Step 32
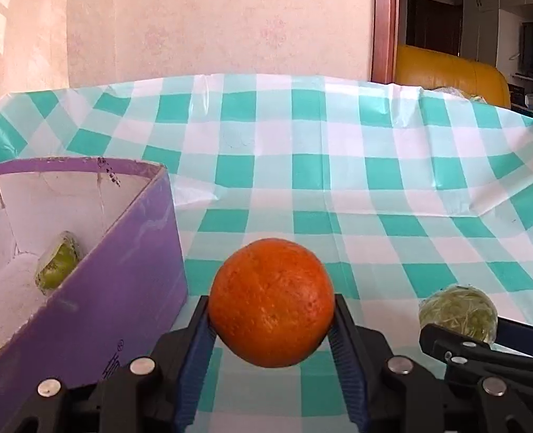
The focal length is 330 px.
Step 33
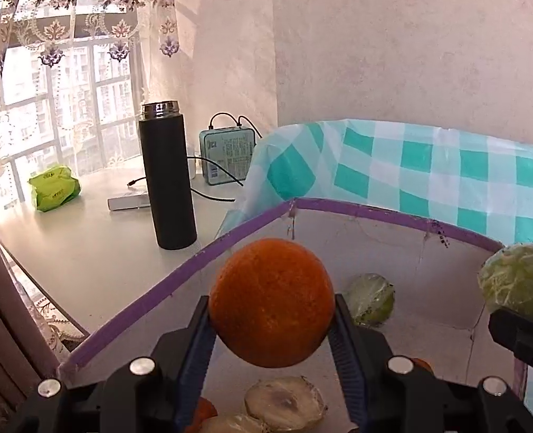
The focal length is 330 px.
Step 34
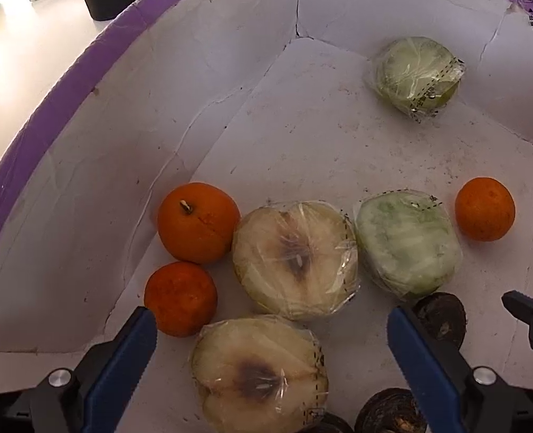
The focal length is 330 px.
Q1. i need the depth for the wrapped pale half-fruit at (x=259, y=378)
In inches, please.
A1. Maybe 5.2 inches.

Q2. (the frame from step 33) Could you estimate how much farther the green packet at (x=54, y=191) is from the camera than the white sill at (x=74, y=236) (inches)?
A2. My estimate is 5.4 inches.

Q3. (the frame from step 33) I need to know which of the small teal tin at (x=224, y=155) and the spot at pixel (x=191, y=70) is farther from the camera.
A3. My answer is the spot at pixel (x=191, y=70).

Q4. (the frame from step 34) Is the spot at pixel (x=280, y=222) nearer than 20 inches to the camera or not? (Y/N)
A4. Y

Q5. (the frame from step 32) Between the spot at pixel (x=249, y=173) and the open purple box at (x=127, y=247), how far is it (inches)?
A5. 13.1 inches

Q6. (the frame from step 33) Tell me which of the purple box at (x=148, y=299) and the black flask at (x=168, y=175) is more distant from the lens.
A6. I'd go with the black flask.

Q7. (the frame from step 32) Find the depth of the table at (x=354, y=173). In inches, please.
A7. Depth: 18.7 inches.

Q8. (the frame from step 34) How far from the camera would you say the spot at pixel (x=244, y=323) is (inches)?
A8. Looks like 5.5 inches.

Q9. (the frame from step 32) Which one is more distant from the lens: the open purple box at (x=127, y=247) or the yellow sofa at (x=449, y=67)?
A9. The yellow sofa.

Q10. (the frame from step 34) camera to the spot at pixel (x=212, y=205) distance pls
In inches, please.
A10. About 6.4 inches from the camera.

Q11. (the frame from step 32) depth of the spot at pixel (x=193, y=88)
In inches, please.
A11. It's roughly 20.4 inches from the lens.

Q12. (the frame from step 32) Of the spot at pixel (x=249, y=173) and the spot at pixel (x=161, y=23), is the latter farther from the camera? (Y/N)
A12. Y

